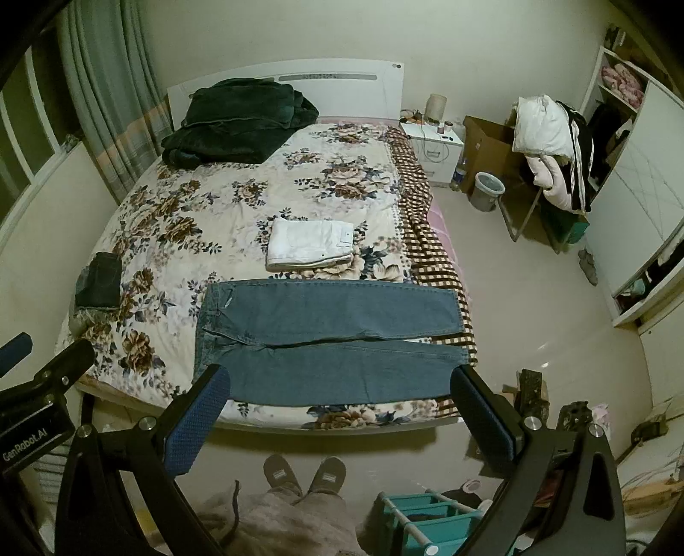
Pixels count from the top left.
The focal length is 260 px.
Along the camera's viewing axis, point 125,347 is 69 centimetres out.
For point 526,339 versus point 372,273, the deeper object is point 526,339.
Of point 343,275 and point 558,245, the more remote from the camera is point 558,245.
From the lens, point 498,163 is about 156 centimetres away.
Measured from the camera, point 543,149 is 110 centimetres away.
